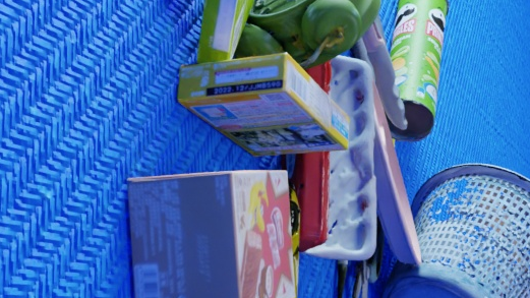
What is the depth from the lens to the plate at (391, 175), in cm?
101.6
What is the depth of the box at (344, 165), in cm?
85.0
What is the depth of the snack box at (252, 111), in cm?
72.4
